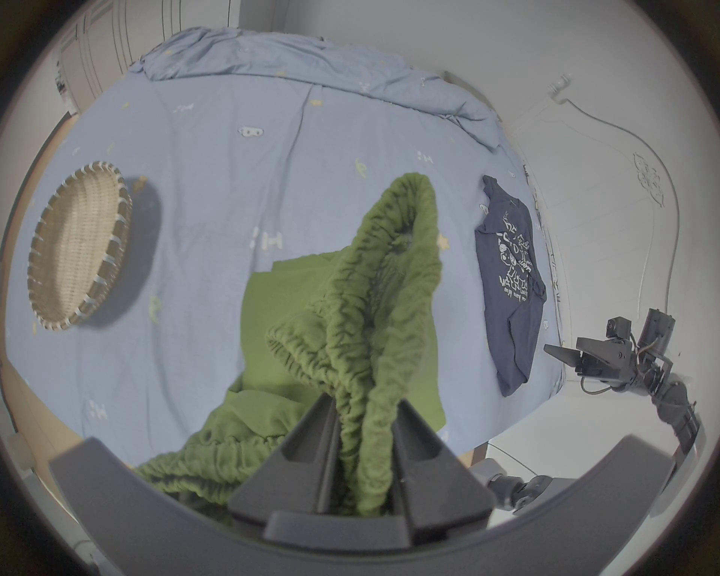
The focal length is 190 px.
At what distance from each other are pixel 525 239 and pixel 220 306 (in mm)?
808

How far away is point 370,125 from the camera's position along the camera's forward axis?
1.275 ft

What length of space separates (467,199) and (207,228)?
1.880ft

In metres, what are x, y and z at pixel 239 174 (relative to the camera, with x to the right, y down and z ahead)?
(-0.203, -0.191, 0.264)

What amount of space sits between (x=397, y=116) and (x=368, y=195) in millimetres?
344

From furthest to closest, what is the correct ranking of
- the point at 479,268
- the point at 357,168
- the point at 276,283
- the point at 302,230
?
1. the point at 479,268
2. the point at 357,168
3. the point at 302,230
4. the point at 276,283

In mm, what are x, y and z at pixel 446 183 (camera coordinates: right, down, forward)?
(218, -264, 429)

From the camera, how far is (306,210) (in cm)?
29.3

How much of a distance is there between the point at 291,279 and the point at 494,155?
919 mm

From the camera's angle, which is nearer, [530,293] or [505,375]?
[505,375]

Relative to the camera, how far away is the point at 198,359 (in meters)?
0.201

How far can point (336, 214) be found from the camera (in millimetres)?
309

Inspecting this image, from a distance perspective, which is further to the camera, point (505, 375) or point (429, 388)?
point (505, 375)

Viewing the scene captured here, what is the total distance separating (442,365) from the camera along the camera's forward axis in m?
0.321

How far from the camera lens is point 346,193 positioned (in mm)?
324

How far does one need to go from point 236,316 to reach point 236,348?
0.043m

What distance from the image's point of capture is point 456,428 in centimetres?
30.8

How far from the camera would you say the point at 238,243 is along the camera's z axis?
0.247 metres

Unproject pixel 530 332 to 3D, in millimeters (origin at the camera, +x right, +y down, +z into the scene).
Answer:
(487, 128, 435)

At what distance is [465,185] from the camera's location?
0.460 meters

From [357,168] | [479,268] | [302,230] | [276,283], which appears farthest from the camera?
[479,268]

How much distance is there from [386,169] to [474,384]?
19.14 inches

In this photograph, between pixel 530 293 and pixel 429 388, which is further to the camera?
pixel 530 293
